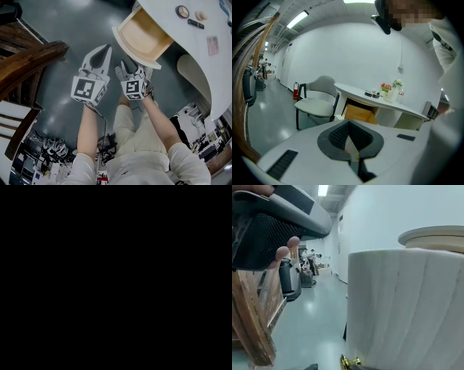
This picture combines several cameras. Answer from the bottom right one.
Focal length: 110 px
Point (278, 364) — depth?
0.531 m
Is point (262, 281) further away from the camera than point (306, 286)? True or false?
false
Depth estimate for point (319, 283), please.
3.165 m
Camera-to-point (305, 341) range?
0.816 m
